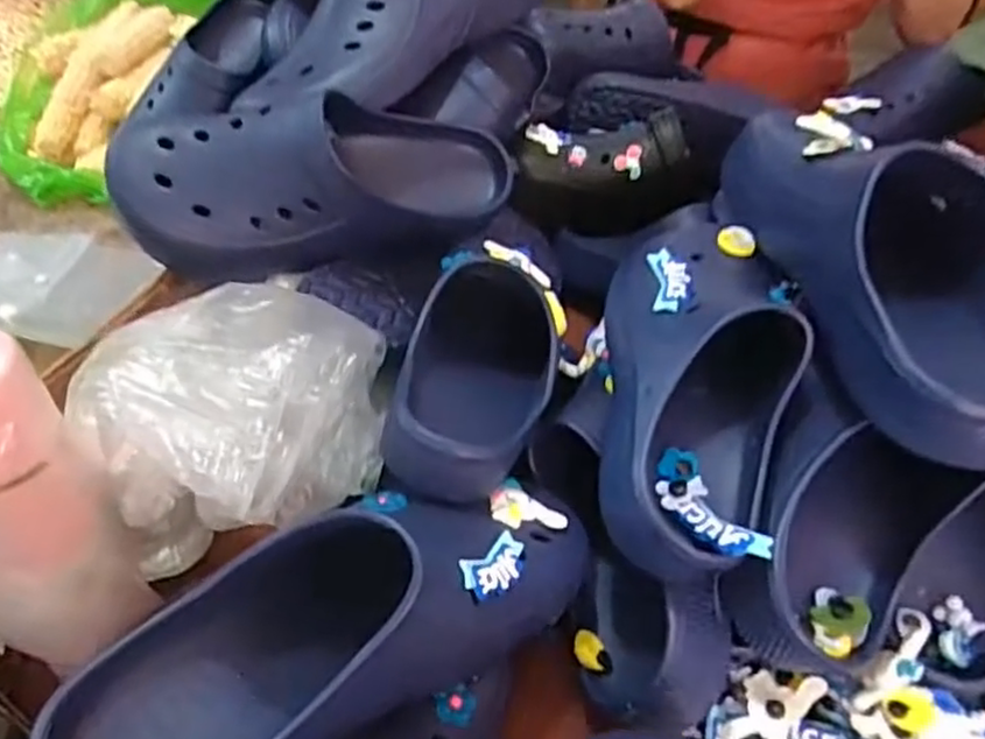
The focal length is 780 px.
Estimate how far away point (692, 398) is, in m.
0.432
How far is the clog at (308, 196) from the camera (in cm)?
59.3
